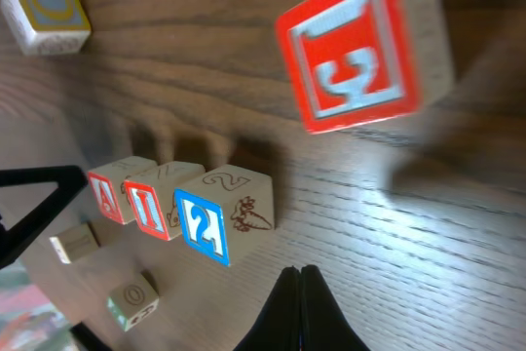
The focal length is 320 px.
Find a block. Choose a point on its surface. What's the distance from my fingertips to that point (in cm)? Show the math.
Where the fingertips would meet: pixel (295, 290), depth ≈ 9.5 cm
Block: pixel (107, 175), depth ≈ 17.5 cm
Ahead = object depth - fingertip depth = 17.5 - 9.5 = 8.0 cm
Right of the fingertips ≈ -10.5 cm
Down from the fingertips ≈ -3.4 cm
Straight-line distance = sqrt(ahead^2 + right^2 + down^2) = sqrt(8.0^2 + (-10.5)^2 + (-3.4)^2) = 13.6 cm
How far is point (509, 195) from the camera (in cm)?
8.6
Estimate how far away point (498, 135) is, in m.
0.082
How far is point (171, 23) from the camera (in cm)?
14.1
